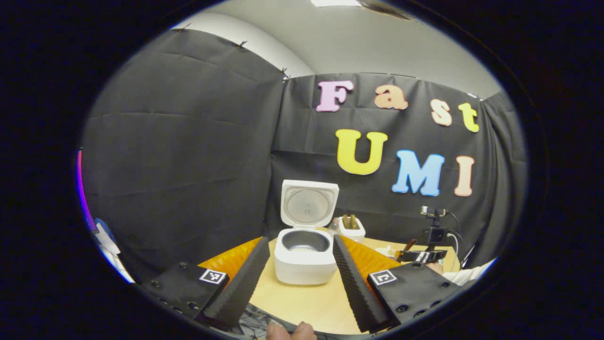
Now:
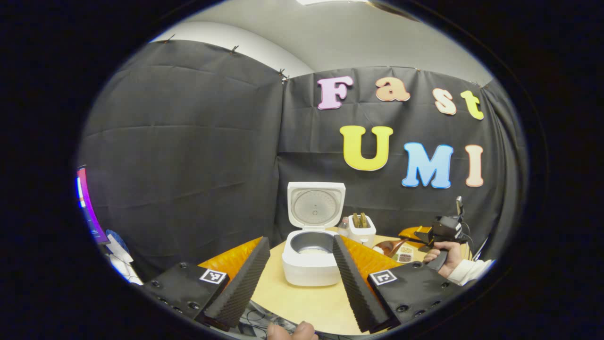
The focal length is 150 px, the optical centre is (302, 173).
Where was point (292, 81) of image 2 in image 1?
[293, 81]
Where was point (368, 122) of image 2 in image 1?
[364, 127]
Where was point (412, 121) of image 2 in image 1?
[407, 129]
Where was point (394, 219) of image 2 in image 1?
[381, 223]
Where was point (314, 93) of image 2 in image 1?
[314, 94]
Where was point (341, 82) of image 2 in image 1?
[341, 86]
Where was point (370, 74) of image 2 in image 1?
[371, 80]
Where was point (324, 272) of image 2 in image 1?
[315, 270]
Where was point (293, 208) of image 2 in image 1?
[286, 205]
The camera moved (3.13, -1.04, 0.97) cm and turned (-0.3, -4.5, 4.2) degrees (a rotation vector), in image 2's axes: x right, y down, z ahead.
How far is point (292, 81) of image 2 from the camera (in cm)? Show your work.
Same point in image 1: (293, 81)
Lens distortion: too large to triangulate
Depth by eye ≈ 129.0 cm
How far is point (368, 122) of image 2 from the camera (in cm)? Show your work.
Same point in image 1: (364, 127)
Lens distortion: too large to triangulate
Depth by eye ≈ 94.1 cm
